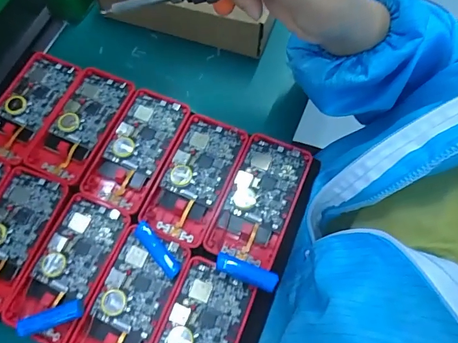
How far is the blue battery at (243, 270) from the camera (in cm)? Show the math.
Endpoints: (216, 260), (277, 285)
Real size: about 5.5 cm
Apparent size = sqrt((277 - 216)^2 + (285 - 260)^2) = 66 px
Focal length: about 390 px
Depth = focal length * real size / apparent size = 390 * 5.5 / 66 = 32.5 cm
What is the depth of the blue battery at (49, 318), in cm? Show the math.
Endpoints: (16, 331), (82, 305)
Real size: about 5.8 cm
Apparent size = sqrt((82 - 16)^2 + (331 - 305)^2) = 71 px
Depth = focal length * real size / apparent size = 390 * 5.8 / 71 = 31.9 cm
